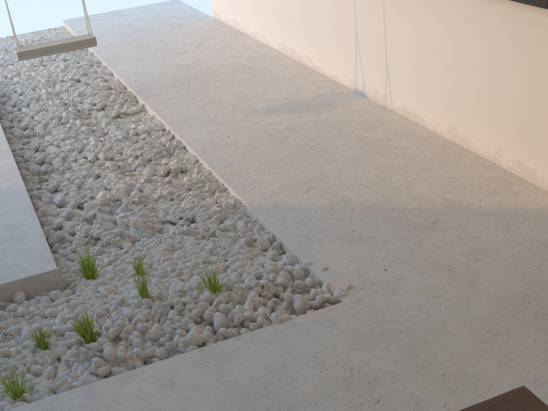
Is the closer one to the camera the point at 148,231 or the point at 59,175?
the point at 148,231

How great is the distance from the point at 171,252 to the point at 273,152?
981 mm

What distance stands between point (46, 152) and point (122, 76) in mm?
1362

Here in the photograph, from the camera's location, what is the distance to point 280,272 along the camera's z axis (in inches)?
117

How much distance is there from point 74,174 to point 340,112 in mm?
1435

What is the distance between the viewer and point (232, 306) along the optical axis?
2.85m

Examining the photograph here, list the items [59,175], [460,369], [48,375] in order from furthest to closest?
[59,175] → [48,375] → [460,369]

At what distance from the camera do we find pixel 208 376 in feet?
8.09

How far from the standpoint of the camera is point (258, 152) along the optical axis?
4116 millimetres

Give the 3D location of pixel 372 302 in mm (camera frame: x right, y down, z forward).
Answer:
(329, 322, 2739)

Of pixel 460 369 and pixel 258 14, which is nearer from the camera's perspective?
pixel 460 369

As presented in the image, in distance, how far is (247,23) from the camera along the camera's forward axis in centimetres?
630

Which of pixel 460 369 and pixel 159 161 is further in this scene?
pixel 159 161

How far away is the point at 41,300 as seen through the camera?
3.03 m

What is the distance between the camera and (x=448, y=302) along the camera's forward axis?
106 inches

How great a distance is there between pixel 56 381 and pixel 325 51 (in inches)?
120

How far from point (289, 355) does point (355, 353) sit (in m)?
0.20

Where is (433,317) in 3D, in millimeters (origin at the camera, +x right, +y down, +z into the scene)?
(510, 356, 2613)

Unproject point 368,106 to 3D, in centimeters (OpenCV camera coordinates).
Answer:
(52, -53, 456)

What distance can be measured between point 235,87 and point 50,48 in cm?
110

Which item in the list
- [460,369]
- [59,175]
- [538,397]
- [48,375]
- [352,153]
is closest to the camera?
[538,397]

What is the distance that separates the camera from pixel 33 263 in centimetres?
316

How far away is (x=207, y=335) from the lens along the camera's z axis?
2.66 m
